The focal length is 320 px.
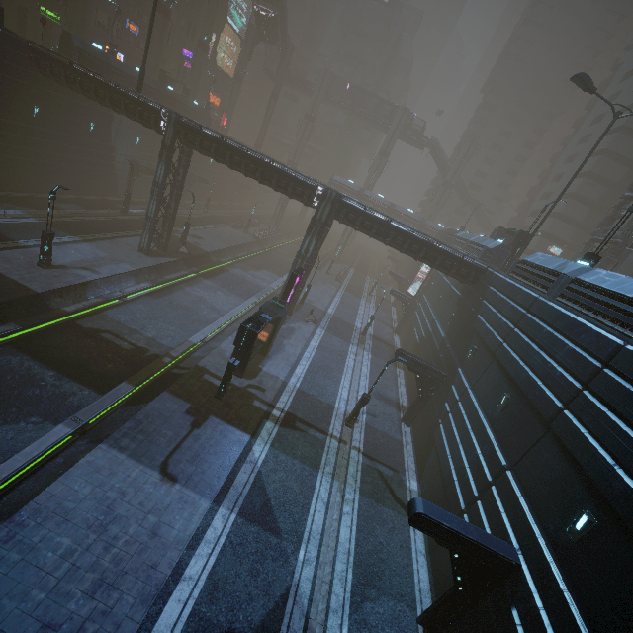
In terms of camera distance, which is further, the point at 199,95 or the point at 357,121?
the point at 357,121

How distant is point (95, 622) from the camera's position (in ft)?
27.7

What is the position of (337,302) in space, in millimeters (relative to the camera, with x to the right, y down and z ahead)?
(2746, -1852, 40875)

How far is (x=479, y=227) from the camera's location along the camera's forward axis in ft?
246

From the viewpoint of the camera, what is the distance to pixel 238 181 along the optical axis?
6662 centimetres

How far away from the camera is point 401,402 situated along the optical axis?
25500 millimetres

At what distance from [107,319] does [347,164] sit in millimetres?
73803

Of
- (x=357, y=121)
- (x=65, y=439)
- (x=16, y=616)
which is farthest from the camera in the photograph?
(x=357, y=121)

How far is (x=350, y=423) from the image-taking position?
65.0 feet

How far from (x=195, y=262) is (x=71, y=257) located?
1184cm

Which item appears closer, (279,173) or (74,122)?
(279,173)

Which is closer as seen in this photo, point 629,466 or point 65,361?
point 629,466

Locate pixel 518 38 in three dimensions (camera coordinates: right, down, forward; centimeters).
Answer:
(4150, -5712, 6494)

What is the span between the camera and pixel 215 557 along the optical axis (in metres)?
10.9

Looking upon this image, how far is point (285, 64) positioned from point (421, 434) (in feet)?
213

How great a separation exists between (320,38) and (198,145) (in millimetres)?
71609

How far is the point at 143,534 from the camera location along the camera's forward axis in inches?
416

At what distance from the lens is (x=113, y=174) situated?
3750cm

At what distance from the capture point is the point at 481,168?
238 feet

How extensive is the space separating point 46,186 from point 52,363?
2517 centimetres

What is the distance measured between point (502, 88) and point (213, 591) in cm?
9155

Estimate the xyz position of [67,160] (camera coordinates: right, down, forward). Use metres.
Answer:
(-24.94, -15.62, 31.73)

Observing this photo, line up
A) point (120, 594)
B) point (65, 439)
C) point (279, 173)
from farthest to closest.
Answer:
1. point (279, 173)
2. point (65, 439)
3. point (120, 594)
